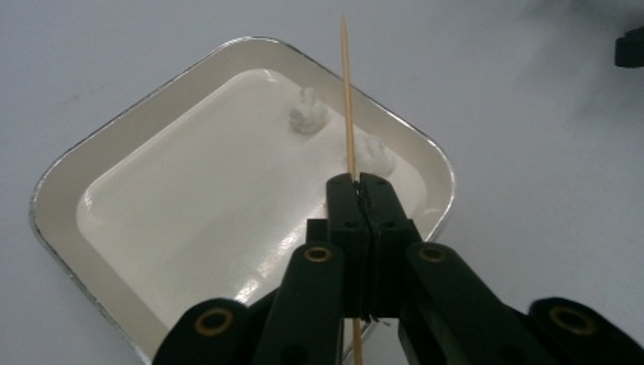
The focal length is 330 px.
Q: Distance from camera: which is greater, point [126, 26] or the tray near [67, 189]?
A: Point [126, 26] sits farther back.
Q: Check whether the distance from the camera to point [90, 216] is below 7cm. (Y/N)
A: N
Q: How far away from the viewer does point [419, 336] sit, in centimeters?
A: About 6.8cm from the camera.
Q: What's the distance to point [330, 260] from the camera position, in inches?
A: About 2.8in.
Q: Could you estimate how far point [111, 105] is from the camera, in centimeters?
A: The depth is 18.6cm.
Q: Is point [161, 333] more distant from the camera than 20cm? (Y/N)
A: N
